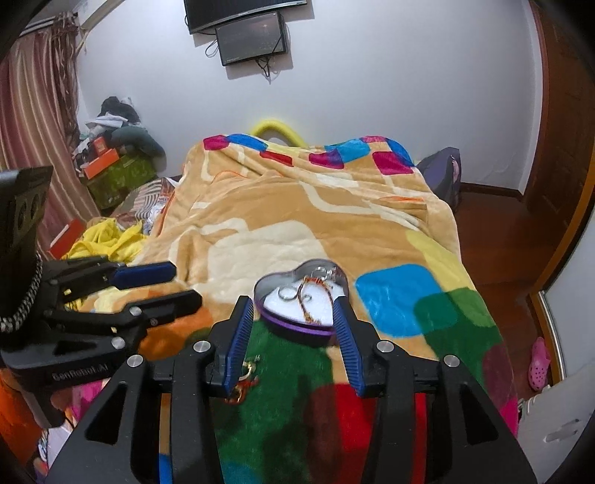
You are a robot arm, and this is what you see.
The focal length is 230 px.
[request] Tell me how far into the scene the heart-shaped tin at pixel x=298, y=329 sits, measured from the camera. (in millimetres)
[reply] 196
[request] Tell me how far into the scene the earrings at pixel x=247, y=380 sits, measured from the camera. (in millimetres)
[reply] 185
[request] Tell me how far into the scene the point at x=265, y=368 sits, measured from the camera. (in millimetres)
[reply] 195
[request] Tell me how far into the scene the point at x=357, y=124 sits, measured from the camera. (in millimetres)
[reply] 1231
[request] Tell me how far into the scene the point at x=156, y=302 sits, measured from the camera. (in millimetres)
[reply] 120
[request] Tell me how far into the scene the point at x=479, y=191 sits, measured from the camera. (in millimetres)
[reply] 1320
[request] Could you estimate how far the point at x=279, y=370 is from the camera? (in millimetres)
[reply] 193
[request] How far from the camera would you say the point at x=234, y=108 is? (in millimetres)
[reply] 1267
